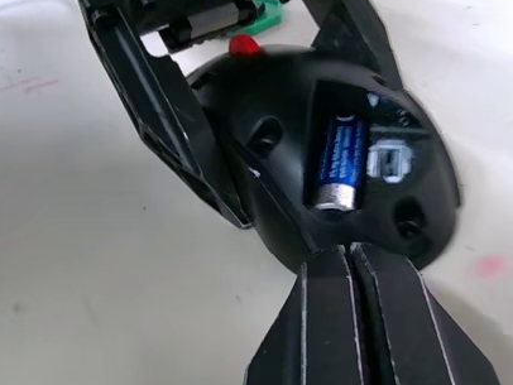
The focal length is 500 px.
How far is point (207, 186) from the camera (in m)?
0.137
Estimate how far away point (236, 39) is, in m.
0.156
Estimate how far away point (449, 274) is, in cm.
13.4
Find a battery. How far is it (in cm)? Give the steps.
Location: (339, 176)
Endpoints: (321, 160), (363, 166)
Size in pixels = sqrt((363 - 321)**2 + (166 - 160)**2) = 42 px
Real size ~ 1.1 cm
Distance = focal length * real size / size in pixels = 500 * 1.1 / 42 = 13.1 cm
